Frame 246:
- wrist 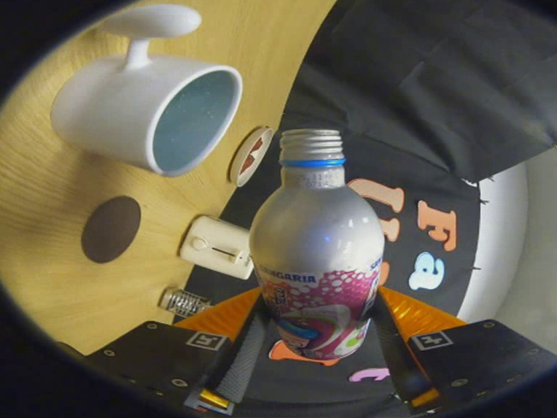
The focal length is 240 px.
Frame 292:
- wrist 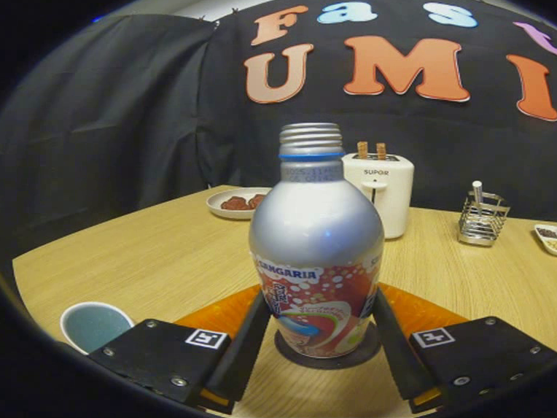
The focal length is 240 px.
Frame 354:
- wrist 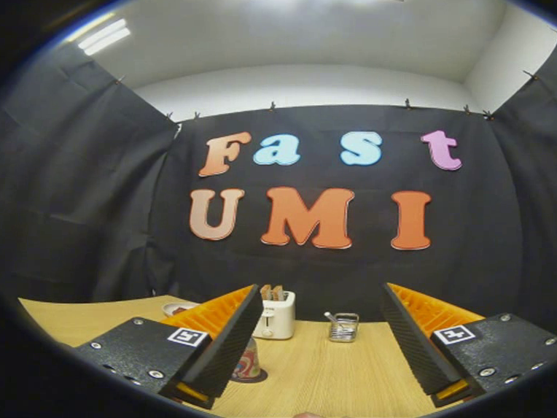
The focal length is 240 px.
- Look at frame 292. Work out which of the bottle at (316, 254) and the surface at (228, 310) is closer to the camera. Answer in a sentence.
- Looking at the bottle at (316, 254) and the surface at (228, 310), the camera sits closer to the bottle at (316, 254).
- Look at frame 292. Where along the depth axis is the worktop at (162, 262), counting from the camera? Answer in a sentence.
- The distance between the lens and the worktop at (162, 262) is 12.9 inches.
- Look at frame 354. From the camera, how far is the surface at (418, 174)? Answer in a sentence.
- The picture puts the surface at (418, 174) at a depth of 36.5 inches.
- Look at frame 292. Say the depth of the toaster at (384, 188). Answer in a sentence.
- The camera depth at the toaster at (384, 188) is 14.6 inches.
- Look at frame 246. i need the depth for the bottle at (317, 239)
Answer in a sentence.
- In camera coordinates, the bottle at (317, 239) has a depth of 3.5 inches.
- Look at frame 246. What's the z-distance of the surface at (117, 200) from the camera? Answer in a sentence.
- The surface at (117, 200) has a depth from the camera of 7.9 inches.
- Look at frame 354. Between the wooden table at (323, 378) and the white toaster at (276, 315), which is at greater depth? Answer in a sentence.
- Depth comparison of the wooden table at (323, 378) and the white toaster at (276, 315): the farther is the white toaster.
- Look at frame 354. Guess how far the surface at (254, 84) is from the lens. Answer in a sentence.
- From the lens, the surface at (254, 84) is about 58.3 inches away.
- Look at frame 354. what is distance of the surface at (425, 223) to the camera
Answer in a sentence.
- From where the picture was taken, the surface at (425, 223) is about 34.5 inches away.
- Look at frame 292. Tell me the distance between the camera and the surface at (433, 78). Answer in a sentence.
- From where the picture was taken, the surface at (433, 78) is about 19.7 inches away.
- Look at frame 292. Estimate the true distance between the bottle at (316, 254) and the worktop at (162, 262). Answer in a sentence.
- Going straight from the bottle at (316, 254) to the worktop at (162, 262) covers 12.4 inches.
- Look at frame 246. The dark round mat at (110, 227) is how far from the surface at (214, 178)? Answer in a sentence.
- Taking depth into account, the surface at (214, 178) and the dark round mat at (110, 227) are 12.3 inches apart.
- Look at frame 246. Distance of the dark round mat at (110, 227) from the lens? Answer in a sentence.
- In camera coordinates, the dark round mat at (110, 227) has a depth of 8.1 inches.
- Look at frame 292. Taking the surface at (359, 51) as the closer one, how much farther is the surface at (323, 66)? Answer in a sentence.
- The difference in camera distance, the surface at (323, 66) minus the surface at (359, 51), is 3.5 inches.
